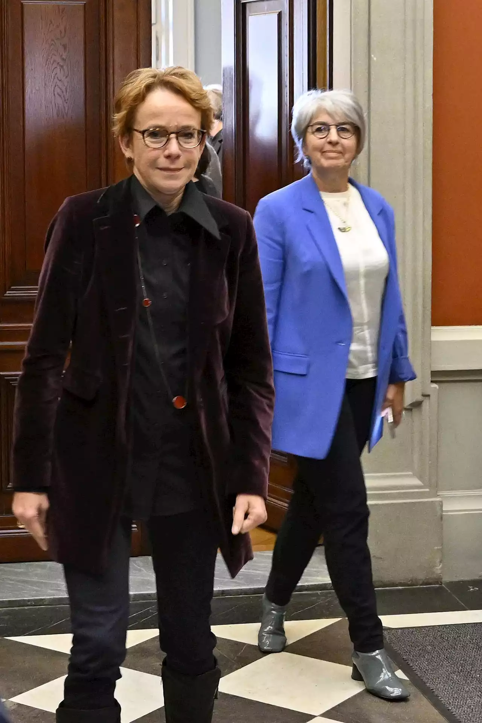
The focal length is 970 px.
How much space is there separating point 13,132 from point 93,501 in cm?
251

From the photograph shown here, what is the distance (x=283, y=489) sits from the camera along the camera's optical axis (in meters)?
4.29

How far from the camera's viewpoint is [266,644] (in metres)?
3.04

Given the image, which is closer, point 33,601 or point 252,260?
point 252,260

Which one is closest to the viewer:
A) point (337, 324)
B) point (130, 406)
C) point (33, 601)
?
point (130, 406)

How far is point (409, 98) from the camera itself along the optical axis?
3.65 meters

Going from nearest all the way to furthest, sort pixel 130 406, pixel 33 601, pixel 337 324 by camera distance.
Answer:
1. pixel 130 406
2. pixel 337 324
3. pixel 33 601

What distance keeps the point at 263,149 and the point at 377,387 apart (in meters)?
1.76

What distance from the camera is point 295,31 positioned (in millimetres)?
3943

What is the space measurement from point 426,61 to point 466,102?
24 cm

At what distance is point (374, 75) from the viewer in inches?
142

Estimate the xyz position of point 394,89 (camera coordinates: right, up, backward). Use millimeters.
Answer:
(579, 1024, -3639)

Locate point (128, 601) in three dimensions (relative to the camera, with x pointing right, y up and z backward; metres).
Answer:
(-0.21, -0.46, -1.83)

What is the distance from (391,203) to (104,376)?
219 centimetres

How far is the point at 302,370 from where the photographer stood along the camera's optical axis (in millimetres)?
2707

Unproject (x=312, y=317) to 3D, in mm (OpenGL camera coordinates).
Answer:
(198, 122, -2689)

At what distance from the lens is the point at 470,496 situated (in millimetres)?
3875

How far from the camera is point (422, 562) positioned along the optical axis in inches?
148

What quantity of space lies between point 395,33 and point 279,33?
1.97ft

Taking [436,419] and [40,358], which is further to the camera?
[436,419]

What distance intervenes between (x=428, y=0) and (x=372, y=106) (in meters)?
0.45

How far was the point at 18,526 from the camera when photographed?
3988 millimetres

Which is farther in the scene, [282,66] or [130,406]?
[282,66]
